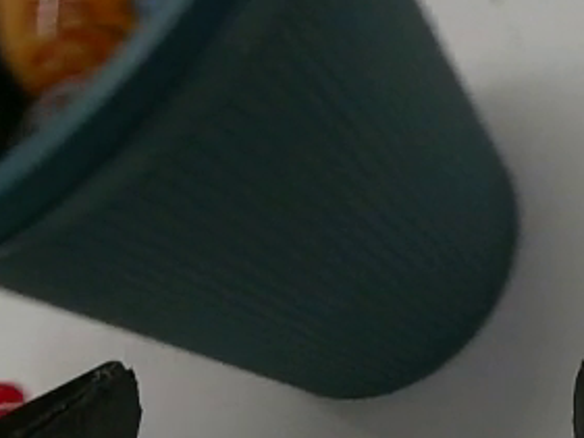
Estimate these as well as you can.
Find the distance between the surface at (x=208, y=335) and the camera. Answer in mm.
299
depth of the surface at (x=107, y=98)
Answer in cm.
17.8
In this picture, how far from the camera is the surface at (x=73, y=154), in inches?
7.2
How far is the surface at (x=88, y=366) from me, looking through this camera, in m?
0.507
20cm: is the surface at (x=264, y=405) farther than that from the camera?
Yes.
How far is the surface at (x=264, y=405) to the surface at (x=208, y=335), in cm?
13.4
